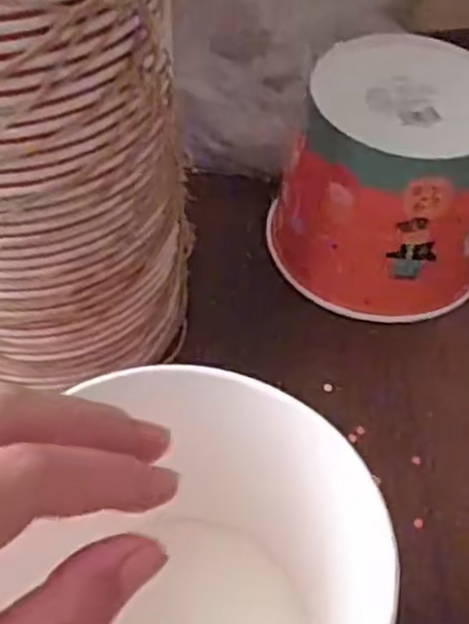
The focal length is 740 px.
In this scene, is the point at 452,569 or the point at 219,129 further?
the point at 219,129

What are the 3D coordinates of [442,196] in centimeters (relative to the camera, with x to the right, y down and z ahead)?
(12.4, -6.9, 43.7)

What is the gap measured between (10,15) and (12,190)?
8.0 centimetres

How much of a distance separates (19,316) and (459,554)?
10.85 inches

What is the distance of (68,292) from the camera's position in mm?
388

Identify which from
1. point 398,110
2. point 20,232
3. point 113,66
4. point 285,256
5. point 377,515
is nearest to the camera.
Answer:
point 377,515

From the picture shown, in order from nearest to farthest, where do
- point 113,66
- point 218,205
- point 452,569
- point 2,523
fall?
point 2,523, point 113,66, point 452,569, point 218,205

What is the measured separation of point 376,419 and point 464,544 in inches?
3.52

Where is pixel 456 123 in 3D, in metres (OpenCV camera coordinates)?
(0.137, -0.116, 0.450)

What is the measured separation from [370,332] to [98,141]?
0.812ft

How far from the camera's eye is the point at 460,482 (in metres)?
0.438

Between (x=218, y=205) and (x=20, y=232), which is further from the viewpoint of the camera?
(x=218, y=205)

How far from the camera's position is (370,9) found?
1.971ft

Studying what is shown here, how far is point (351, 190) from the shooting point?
0.453 metres

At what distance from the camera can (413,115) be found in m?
0.458

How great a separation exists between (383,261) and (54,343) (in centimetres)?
21.1

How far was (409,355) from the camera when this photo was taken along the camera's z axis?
19.57 inches

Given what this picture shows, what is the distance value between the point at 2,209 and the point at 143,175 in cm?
7.3

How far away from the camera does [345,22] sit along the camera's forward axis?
1.969 ft

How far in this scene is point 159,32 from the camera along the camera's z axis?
336 mm

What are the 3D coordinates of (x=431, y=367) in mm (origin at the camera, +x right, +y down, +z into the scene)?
(131, 37, 491)

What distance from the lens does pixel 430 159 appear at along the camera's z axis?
1.392 ft

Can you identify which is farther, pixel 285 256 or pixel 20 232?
pixel 285 256
